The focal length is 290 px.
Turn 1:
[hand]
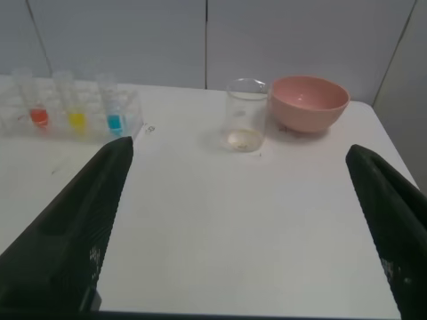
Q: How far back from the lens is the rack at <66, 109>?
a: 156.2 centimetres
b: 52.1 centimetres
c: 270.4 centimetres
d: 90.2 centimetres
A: b
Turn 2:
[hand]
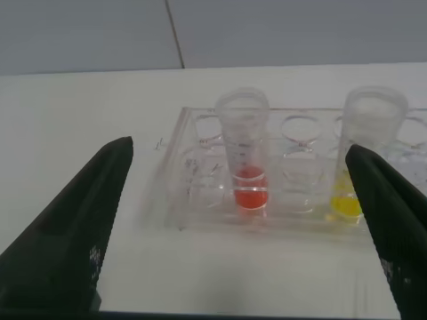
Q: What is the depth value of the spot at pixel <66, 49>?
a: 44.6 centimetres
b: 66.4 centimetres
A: a
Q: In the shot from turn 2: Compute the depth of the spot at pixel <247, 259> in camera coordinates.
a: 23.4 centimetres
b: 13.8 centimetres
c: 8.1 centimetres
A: a
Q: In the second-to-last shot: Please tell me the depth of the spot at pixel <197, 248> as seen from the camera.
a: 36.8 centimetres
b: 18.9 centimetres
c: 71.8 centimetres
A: a
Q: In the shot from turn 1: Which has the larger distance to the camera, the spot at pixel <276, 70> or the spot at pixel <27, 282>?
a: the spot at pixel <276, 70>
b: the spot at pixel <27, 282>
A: a
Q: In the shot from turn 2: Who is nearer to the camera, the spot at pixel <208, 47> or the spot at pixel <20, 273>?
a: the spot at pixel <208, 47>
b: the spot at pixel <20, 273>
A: b
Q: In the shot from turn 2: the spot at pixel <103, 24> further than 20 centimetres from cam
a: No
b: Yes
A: b
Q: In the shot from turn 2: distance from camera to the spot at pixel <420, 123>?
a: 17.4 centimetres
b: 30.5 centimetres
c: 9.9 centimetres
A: b
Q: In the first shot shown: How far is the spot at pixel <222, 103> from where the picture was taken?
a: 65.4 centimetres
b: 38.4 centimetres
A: a
